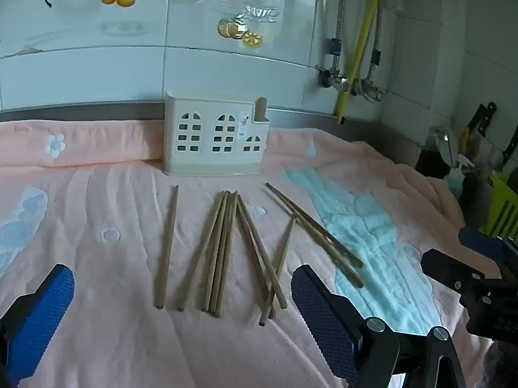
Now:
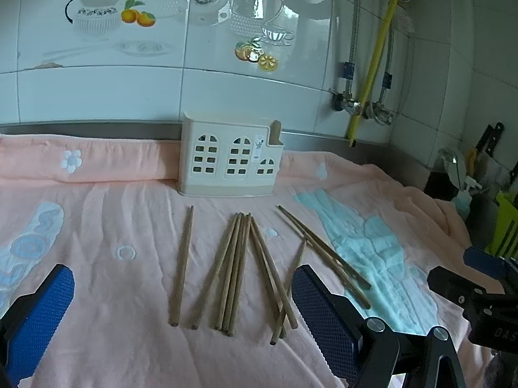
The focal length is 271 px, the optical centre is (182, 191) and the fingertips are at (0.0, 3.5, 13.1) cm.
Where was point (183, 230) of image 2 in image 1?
[168, 210]
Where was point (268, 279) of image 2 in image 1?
[256, 258]
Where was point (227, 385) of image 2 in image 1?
[216, 369]
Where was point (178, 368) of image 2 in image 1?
[165, 353]
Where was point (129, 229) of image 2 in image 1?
[114, 210]
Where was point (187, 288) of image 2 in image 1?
[172, 268]
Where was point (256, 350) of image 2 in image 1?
[246, 332]
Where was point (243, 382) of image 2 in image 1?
[234, 366]
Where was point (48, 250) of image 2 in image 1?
[33, 235]
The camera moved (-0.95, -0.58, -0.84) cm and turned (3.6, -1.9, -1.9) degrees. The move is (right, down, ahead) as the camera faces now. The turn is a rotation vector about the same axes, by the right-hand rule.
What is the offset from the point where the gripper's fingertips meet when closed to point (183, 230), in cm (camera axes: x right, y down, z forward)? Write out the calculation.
In image 1: (168, 210)
Lens distortion: small
Corrected for the turn = (168, 210) rotated by (-3.6, 1.9, 1.9) degrees = (176, 227)
Parallax in x = 176 − 183 = -7 px, too small to triangulate
Estimated depth ≈ 39.8 cm
Right of the camera = (x − centre x) × depth / focal length = (183 − 182) × 39.8 / 271 = 0.1 cm
Down from the camera = (y − centre y) × depth / focal length = (230 − 191) × 39.8 / 271 = 5.7 cm
From the fingertips = (right, down, depth) − fingertips = (0.1, 5.7, 39.8) − (0.0, 3.5, 13.1) = (0.1, 2.2, 26.7) cm
Is that point where the fingertips would close? no
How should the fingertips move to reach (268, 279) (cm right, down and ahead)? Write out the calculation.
In image 1: (256, 258)
Lens distortion: small
Corrected for the turn = (256, 258) rotated by (-3.6, 1.9, 1.9) degrees = (265, 280)
Parallax in x = 265 − 268 = -3 px, too small to triangulate
Estimated depth ≈ 31.4 cm
Right of the camera ≈ 10.8 cm
Down from the camera ≈ 11.1 cm
From the fingertips = (right, down, depth) − fingertips = (10.8, 11.1, 31.4) − (0.0, 3.5, 13.1) = (10.8, 7.6, 18.3) cm
Is that point where the fingertips would close? no
